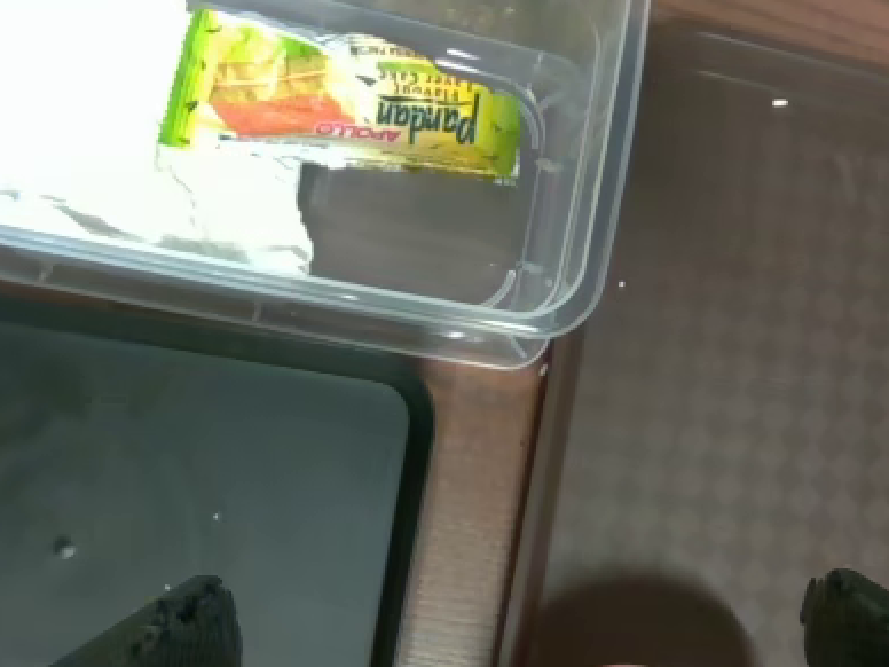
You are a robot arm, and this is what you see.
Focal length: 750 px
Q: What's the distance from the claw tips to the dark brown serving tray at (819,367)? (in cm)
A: Approx. 27.7 cm.
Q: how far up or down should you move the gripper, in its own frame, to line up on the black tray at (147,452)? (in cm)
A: Down: 9.5 cm.
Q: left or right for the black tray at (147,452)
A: Left.
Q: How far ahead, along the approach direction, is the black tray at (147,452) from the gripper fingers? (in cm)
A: Approx. 17.8 cm.
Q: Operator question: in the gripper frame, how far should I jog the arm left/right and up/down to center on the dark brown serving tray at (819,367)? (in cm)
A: Right: 13.6 cm and down: 8.2 cm.
